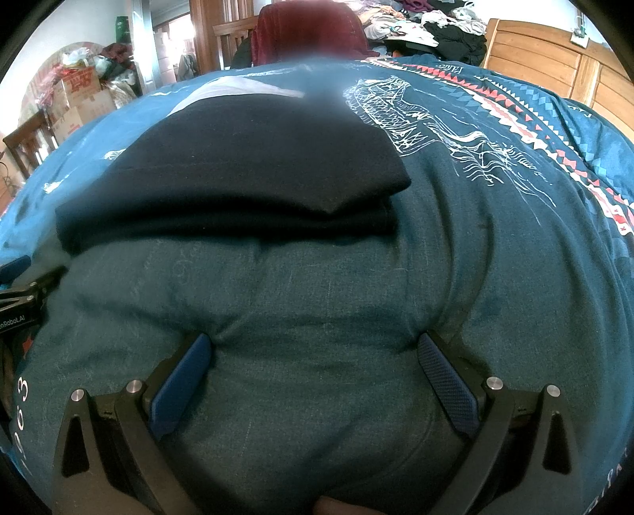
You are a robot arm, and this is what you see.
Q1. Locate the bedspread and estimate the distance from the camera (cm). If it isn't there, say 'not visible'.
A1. (317, 301), 9.4 centimetres

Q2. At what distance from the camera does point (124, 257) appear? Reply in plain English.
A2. In camera coordinates, point (124, 257) has a depth of 10.5 centimetres.

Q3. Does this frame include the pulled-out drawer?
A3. no

